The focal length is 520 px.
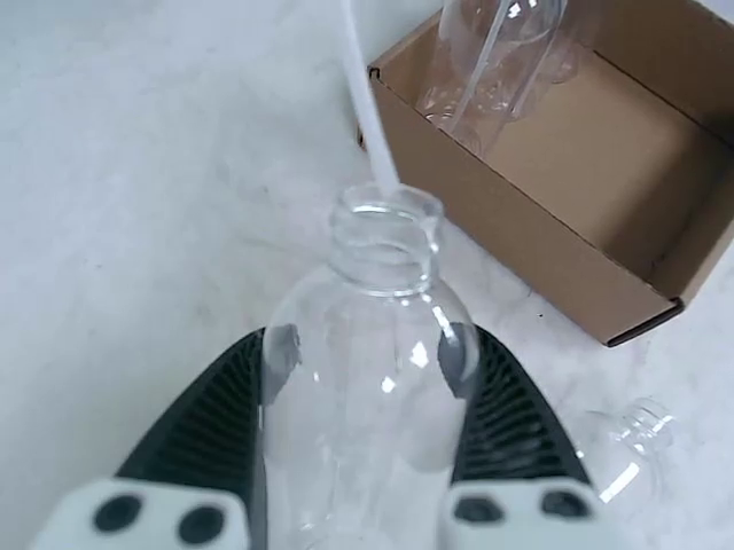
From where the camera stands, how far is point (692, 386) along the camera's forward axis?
25.4cm

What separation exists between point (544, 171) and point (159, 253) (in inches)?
8.37

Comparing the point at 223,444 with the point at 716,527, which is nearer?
the point at 223,444

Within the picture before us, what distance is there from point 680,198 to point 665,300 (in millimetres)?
126

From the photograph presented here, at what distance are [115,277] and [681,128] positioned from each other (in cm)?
34.1

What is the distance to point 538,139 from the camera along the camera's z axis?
0.308 meters

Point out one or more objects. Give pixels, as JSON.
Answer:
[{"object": "open bottle", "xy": [367, 377]}, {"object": "long dip tube", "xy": [369, 116]}]

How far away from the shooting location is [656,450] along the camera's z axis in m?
0.236

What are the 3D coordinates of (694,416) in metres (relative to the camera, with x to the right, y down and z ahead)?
(0.151, 0.067, 0.247)

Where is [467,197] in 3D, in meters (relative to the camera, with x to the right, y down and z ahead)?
(0.044, -0.038, 0.252)

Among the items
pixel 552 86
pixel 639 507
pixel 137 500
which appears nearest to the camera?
pixel 137 500

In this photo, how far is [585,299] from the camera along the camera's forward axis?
240 millimetres

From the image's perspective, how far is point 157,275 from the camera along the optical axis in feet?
0.807

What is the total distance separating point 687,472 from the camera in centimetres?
23.4

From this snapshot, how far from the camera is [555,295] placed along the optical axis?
25.5cm

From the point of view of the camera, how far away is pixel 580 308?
0.812 feet

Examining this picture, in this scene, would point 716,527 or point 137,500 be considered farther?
point 716,527

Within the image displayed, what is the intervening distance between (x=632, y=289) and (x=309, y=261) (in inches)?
5.79
